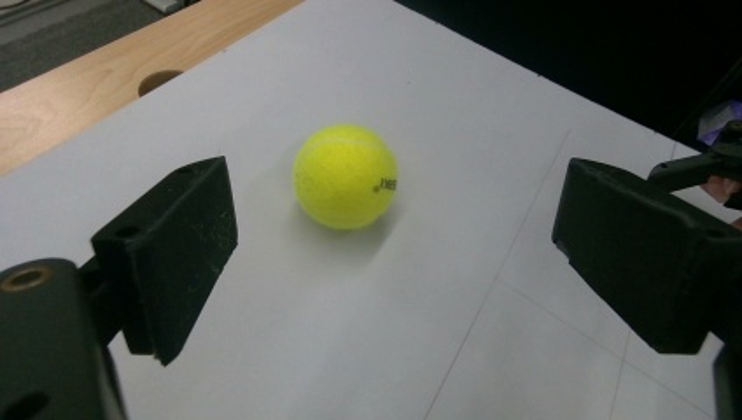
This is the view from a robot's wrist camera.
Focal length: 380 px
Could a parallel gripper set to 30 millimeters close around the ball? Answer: no
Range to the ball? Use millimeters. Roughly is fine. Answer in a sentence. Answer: In camera coordinates, the ball has a depth of 214 millimeters.
